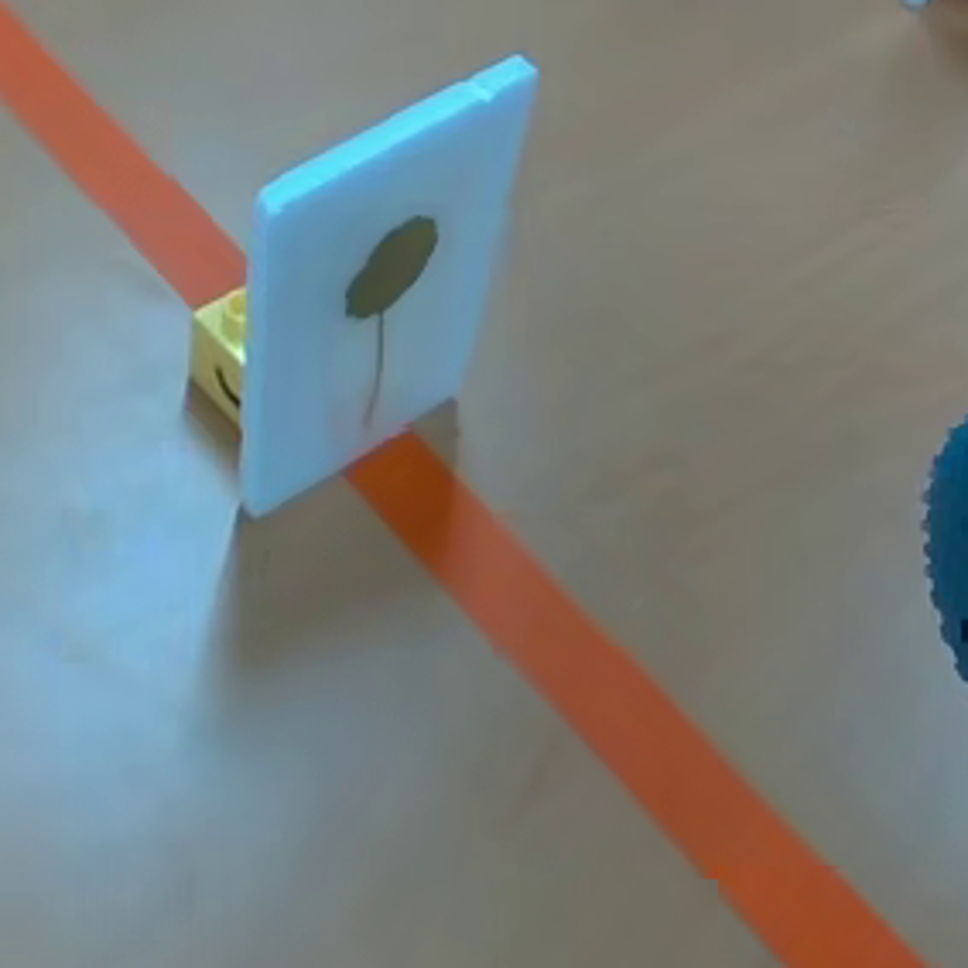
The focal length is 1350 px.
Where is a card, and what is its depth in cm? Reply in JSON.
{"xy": [388, 285], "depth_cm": 22.9}
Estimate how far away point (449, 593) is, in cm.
25.4
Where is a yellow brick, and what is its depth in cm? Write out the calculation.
Pixel: (217, 357)
Edges: (216, 404), (222, 294)
Size in pixels = sqrt((222 - 216)**2 + (404 - 294)**2) = 110 px
Real size ~ 2.2 cm
Depth = focal length * real size / size in pixels = 1350 * 2.2 / 110 = 27.0 cm
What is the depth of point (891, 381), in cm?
29.9
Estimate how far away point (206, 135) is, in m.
0.32
